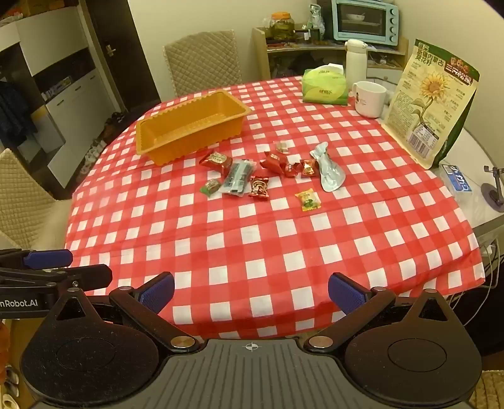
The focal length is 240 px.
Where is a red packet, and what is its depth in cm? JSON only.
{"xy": [216, 161], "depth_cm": 44.4}
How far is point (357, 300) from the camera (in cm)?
9.7
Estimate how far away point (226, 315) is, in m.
0.290
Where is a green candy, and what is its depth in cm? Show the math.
Position in the image: (210, 186)
Opposite edges: (204, 193), (218, 180)
Size in pixels = sqrt((218 - 204)**2 + (193 - 180)**2) = 19 px
Actual size ~ 3.6 cm
Distance from the camera = focal length * actual size / size in pixels = 240 * 3.6 / 19 = 45.5 cm
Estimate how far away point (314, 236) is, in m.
0.341
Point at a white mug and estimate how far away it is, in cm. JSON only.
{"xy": [369, 99], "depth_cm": 48.8}
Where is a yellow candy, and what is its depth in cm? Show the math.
Position in the image: (308, 199)
Opposite edges: (304, 190), (312, 210)
Size in pixels = sqrt((312 - 304)**2 + (210 - 190)**2) = 22 px
Actual size ~ 3.6 cm
Distance from the camera = focal length * actual size / size in pixels = 240 * 3.6 / 22 = 39.3 cm
